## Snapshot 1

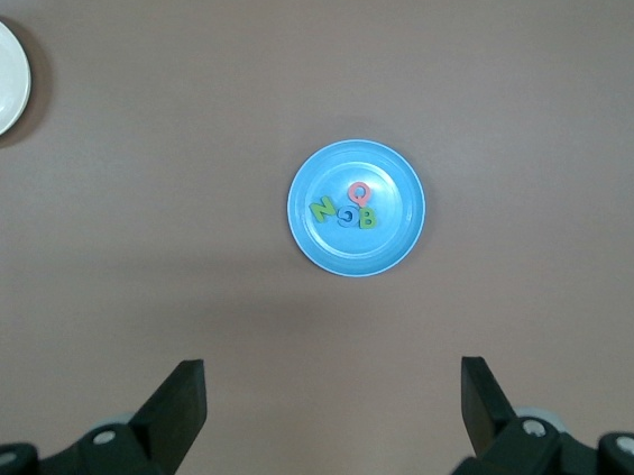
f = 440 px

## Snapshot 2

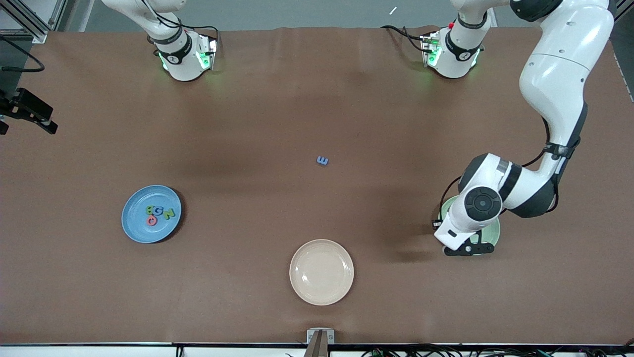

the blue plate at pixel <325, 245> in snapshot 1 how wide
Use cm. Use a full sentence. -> Side to side, the width of the blue plate at pixel <325, 245> in snapshot 1 is about 20.1 cm.
